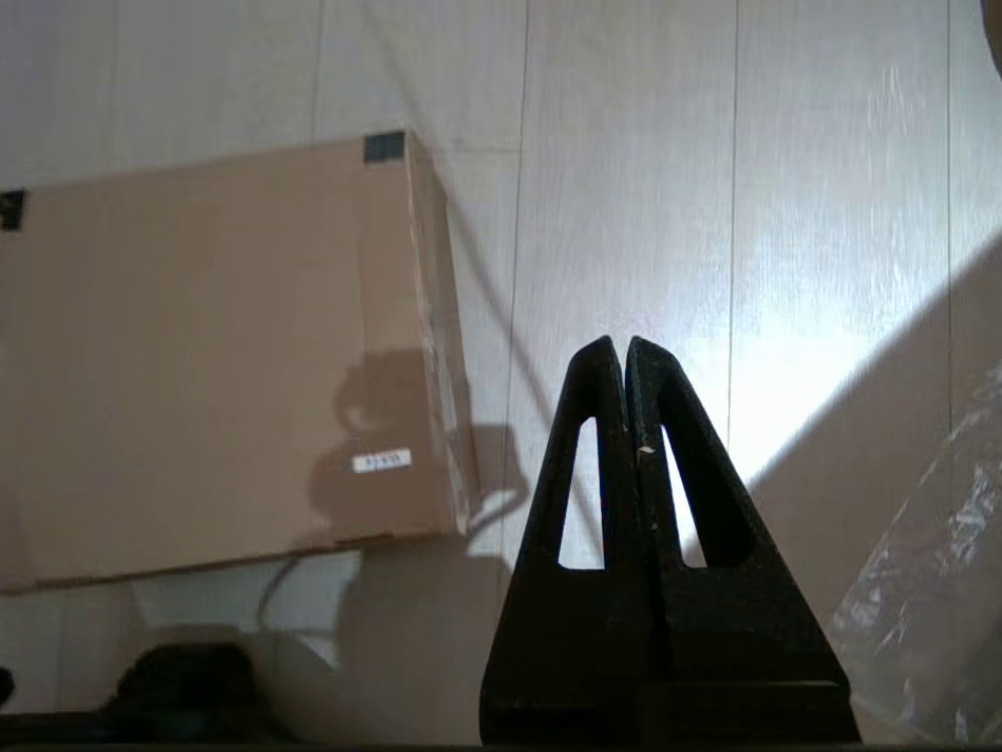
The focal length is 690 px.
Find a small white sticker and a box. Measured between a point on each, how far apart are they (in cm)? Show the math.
Small white sticker: pixel (381, 461), depth ≈ 46.7 cm
Box: pixel (227, 392), depth ≈ 48.4 cm
Gap across the image ≈ 12.4 cm
Depth gap = 48.4 - 46.7 = 1.7 cm
Straight-line distance = √(gap across the image² + depth gap²) = √(12.4² + 1.7²) = 12.5 cm
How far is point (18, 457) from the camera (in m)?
0.48
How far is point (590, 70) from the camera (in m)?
0.64
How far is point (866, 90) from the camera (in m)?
0.62
